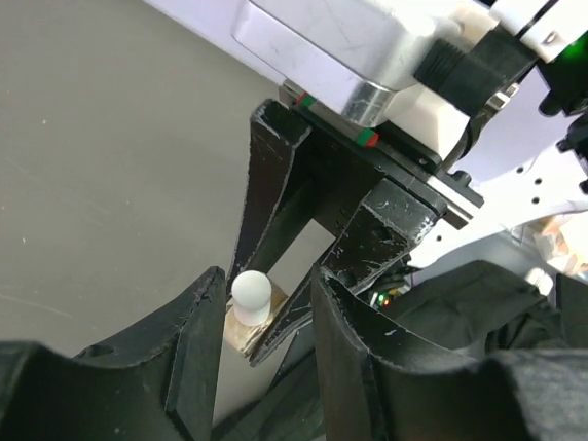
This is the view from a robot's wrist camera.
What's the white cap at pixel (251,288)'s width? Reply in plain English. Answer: I'd estimate 1.4 cm.
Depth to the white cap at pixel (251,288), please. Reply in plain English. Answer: It's about 15.3 cm away.
